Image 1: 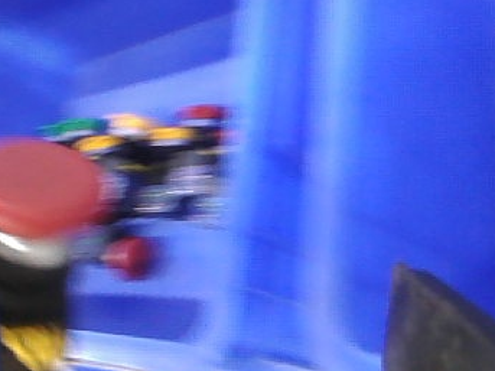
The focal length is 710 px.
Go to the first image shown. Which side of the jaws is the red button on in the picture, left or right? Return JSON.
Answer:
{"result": "left"}
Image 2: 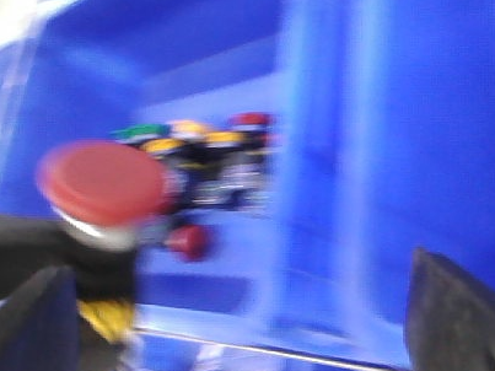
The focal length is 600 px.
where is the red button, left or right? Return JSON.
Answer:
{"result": "left"}
